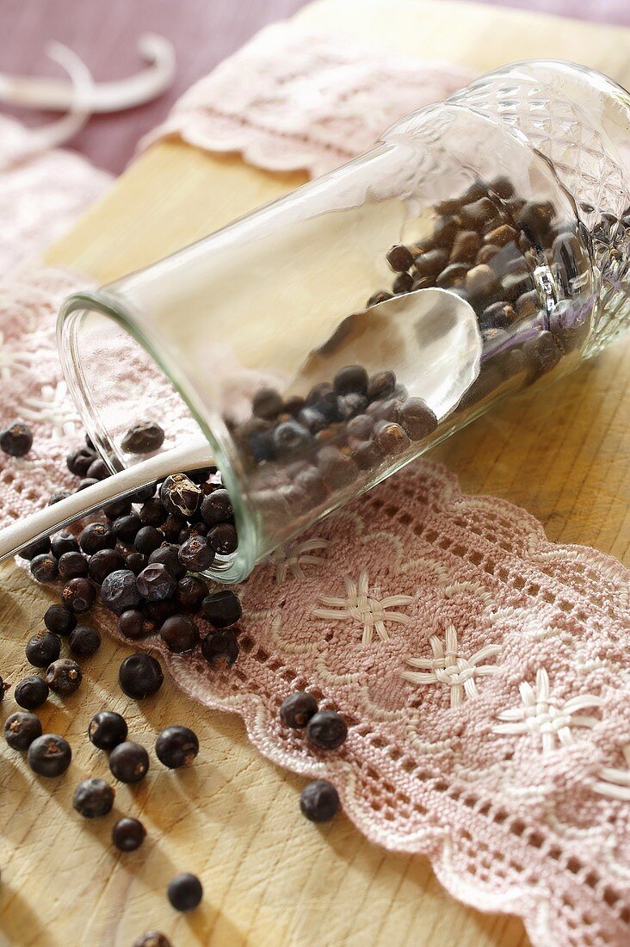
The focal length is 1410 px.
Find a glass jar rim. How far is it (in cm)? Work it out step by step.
Location: (182, 388)
Edges: (68, 297), (253, 565)
Size in pixels = √((253 - 68)² + (565 - 297)²) = 326 px
Physical size ≈ 6.0 cm
Distance = focal length × physical size / size in pixels = 1410 × 6.0 / 326 = 26.0 cm
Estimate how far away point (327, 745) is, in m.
0.268
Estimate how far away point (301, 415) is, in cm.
26.3
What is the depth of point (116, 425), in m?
0.313
